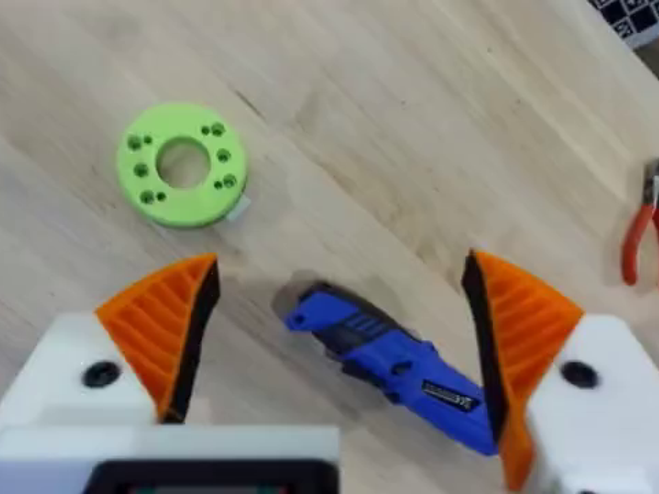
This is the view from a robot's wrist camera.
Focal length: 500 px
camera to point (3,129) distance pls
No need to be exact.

The camera is 34 cm from point (3,129).

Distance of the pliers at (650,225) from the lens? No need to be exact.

Depth: 49 cm.

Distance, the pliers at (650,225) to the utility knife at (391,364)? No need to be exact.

Roughly 32 cm in a straight line.

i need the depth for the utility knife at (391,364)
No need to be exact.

Its depth is about 37 cm.

